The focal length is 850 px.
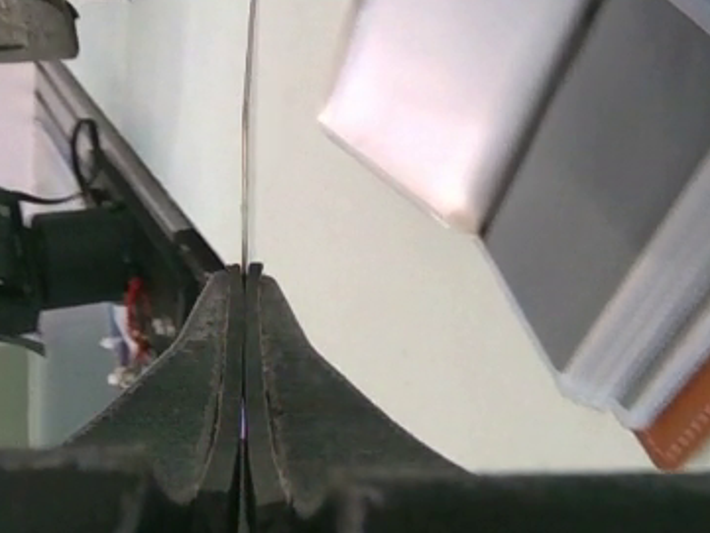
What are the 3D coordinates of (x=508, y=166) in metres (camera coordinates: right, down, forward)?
(0.040, -0.027, 0.233)

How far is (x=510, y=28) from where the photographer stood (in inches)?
8.56

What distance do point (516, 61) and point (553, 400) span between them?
0.097 m

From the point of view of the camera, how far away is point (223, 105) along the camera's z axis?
41.8cm

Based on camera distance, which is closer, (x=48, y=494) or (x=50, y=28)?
(x=48, y=494)

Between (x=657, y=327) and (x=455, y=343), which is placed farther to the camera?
(x=455, y=343)

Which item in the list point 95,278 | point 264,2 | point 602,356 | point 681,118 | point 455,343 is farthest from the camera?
point 95,278

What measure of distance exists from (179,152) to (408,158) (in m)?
0.255

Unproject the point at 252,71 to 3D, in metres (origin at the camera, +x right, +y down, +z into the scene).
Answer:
(-0.048, -0.091, 0.388)

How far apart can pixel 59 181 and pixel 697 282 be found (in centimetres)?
64.4

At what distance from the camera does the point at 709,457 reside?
0.212 meters

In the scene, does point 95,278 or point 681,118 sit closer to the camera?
point 681,118

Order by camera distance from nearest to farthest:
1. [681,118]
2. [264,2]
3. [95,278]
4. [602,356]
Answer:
[681,118], [602,356], [264,2], [95,278]

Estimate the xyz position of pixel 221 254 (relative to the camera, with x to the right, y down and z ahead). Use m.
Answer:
(-0.072, -0.007, 0.446)

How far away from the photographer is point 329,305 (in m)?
0.354

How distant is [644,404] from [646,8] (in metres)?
0.090

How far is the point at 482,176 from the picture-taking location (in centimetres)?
24.1

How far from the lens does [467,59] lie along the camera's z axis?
0.227m

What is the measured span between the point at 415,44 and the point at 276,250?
0.575 feet

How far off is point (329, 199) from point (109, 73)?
0.304 meters

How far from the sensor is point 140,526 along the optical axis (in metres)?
0.033

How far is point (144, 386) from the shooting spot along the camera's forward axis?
0.302 ft

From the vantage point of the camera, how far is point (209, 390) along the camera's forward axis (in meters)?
0.091
